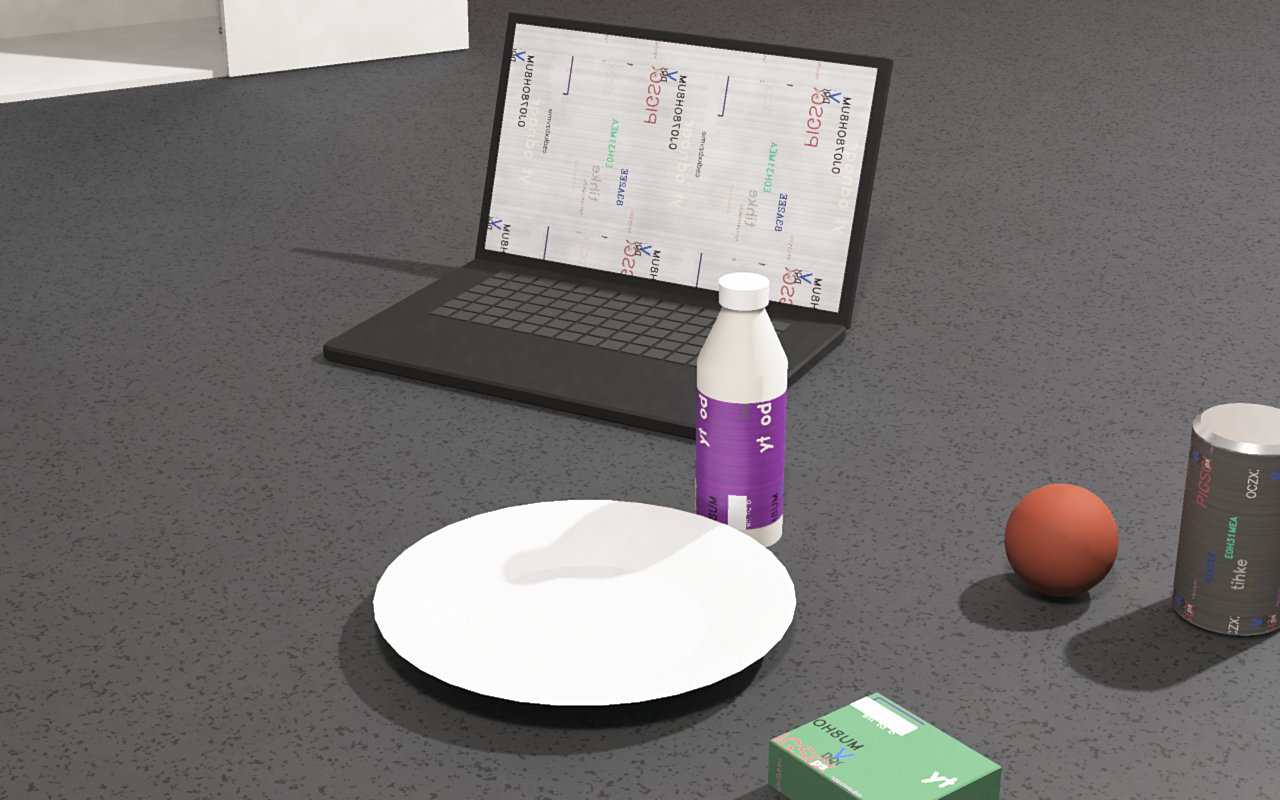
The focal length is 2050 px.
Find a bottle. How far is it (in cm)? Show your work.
Location: (742, 414)
Endpoints: (738, 530), (744, 273)
Size in the image = √((744 - 738)² + (530 - 273)²) = 257 px
Actual size ≈ 16.0 cm
Distance from the camera = focal length × actual size / size in the image = 2050 × 16.0 / 257 = 127.6 cm
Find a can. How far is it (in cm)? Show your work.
Location: (1231, 523)
Endpoints: (1225, 404), (1225, 636)
Size in the image = 636 - 404 = 232 px
Actual size ≈ 13.3 cm
Distance from the camera = focal length × actual size / size in the image = 2050 × 13.3 / 232 = 117.5 cm
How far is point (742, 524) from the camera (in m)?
1.27
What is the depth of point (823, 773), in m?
1.00
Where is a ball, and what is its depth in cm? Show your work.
Location: (1061, 540)
Endpoints: (1036, 489), (1086, 590)
Size in the image = √((1086 - 1036)² + (590 - 489)²) = 113 px
Actual size ≈ 6.5 cm
Distance from the camera = focal length × actual size / size in the image = 2050 × 6.5 / 113 = 117.9 cm
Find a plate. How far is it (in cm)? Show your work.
Location: (584, 602)
Endpoints: (374, 602), (795, 602)
Size in the image = 795 - 374 = 421 px
Actual size ≈ 24.0 cm
Distance from the camera = focal length × actual size / size in the image = 2050 × 24.0 / 421 = 116.9 cm
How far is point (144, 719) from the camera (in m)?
1.10
